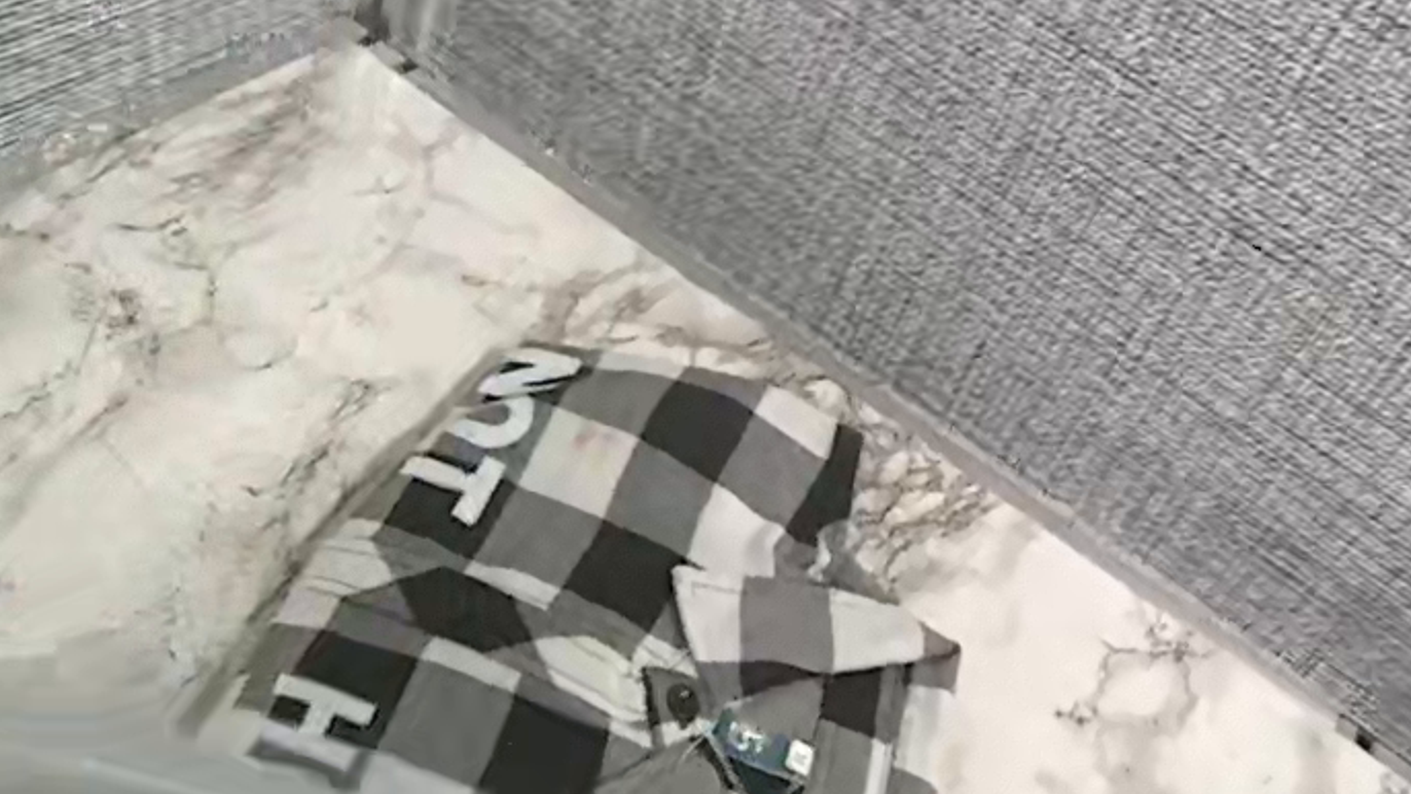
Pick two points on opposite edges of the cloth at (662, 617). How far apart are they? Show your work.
Real size ≈ 25.4 cm
Edges: (315, 541), (951, 682)
Size in pixels = √((951 - 315)² + (682 - 541)²) = 651 px
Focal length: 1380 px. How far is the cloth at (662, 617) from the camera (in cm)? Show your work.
Depth = focal length × real size / size in pixels = 1380 × 25.4 / 651 = 53.8 cm
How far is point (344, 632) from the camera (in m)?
0.488
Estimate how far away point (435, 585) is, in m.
0.510
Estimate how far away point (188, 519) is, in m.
0.507
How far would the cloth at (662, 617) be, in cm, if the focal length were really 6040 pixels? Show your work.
Depth = focal length × real size / size in pixels = 6040 × 25.4 / 651 = 235.7 cm
